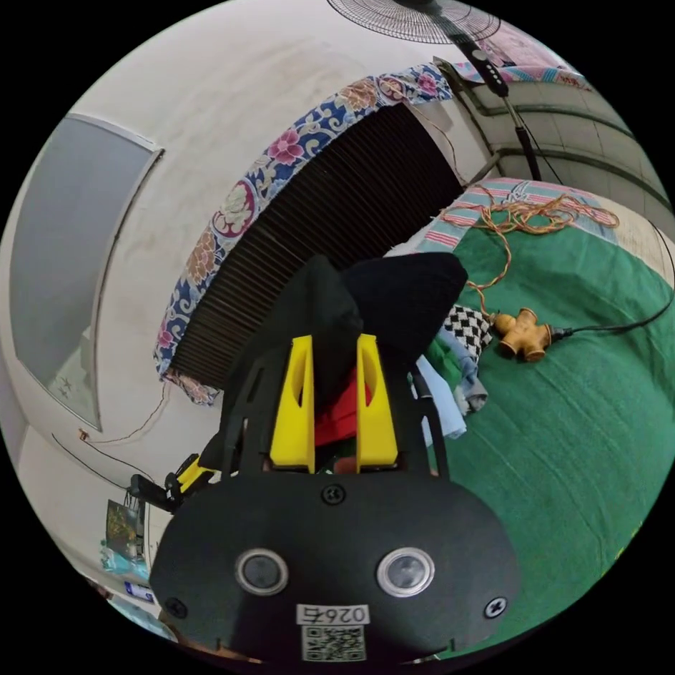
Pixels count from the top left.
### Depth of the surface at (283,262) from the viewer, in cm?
around 60.3 cm

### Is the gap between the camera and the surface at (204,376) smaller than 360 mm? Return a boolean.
false

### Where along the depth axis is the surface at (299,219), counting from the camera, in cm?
around 54.2 cm

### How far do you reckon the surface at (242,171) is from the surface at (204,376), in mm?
around 818 mm

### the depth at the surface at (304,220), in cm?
around 54.9 cm

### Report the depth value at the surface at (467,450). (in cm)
around 24.5 cm

